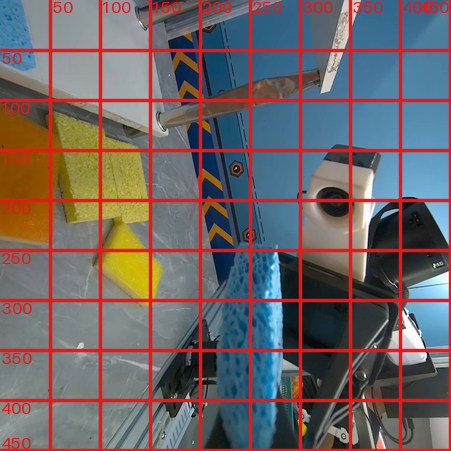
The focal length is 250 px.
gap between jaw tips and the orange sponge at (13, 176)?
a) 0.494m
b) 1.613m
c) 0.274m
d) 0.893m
c
